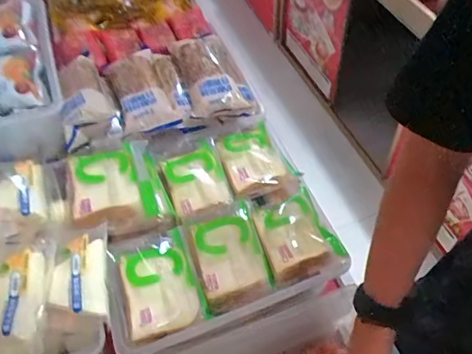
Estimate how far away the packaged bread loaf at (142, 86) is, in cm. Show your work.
Edge pixels: (133, 53), (160, 127)
Physical size ≈ 11.9 cm
Size in the image = √((160 − 133)² + (127 − 53)²) = 79 px
Focal length ≈ 430 px
Depth = focal length × physical size ÷ size in the image = 430 × 11.9 ÷ 79 = 64.8 cm
